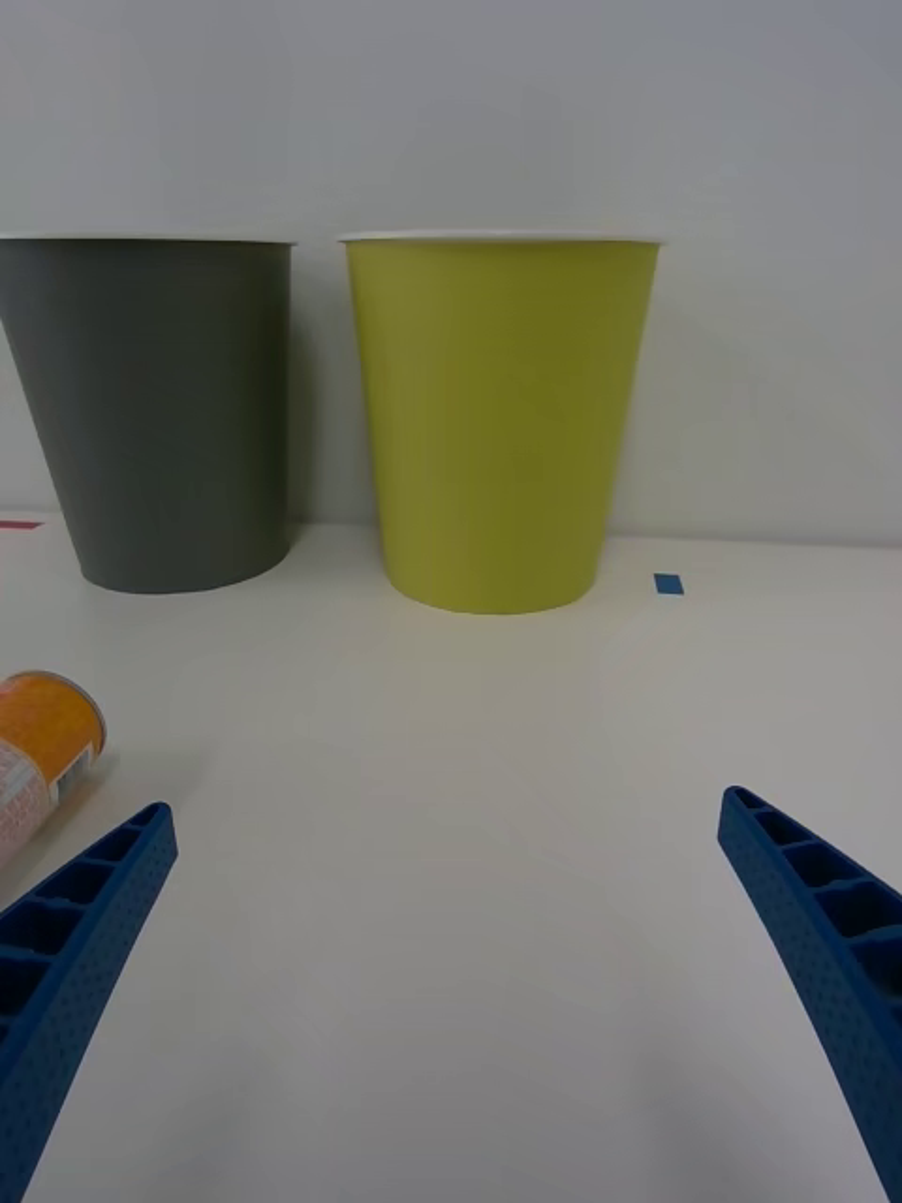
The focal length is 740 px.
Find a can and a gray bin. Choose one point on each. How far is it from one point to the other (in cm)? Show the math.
Can: at (47, 737), depth ≈ 29.1 cm
Gray bin: at (160, 406), depth ≈ 46.0 cm
Offset across the image ≈ 17.8 cm
Depth offset = 46.0 - 29.1 = 16.9 cm
Total distance = √(offset across the image² + depth offset²) = √(17.8² + 16.9²) = 24.5 cm
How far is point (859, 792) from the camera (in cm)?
32.9
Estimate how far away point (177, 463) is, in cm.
48.1
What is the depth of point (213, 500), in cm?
50.4
